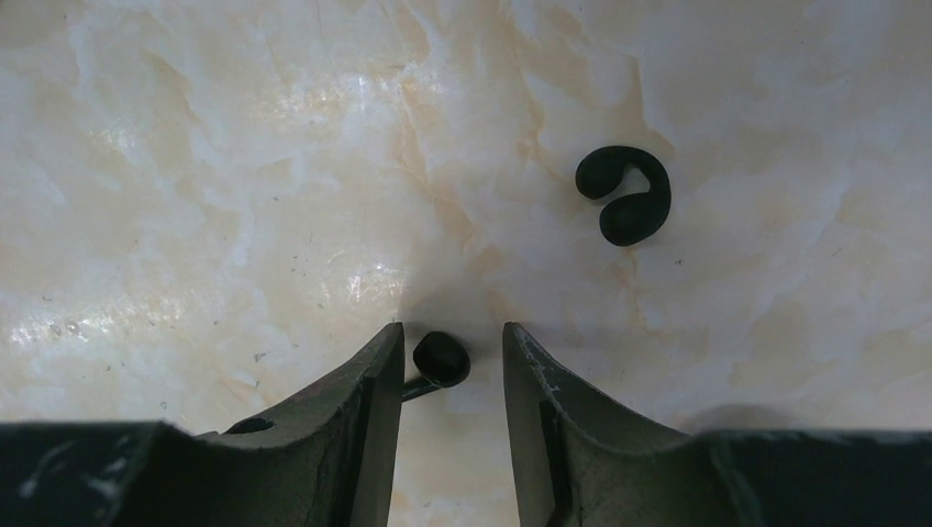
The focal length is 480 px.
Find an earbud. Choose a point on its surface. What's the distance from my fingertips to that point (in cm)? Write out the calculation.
Where the fingertips would meet: at (453, 332), depth ≈ 14.9 cm
Earbud: at (632, 216), depth ≈ 12.4 cm
Forward = object depth - fingertip depth = 12.4 - 14.9 = -2.5 cm
Right of the fingertips ≈ 4.7 cm
Down from the fingertips ≈ -3.4 cm
Total distance = √(forward² + right² + down²) = √((-2.5)² + 4.7² + (-3.4)²) = 6.3 cm
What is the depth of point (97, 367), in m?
0.17
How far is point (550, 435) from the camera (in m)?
0.07
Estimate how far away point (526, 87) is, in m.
0.12
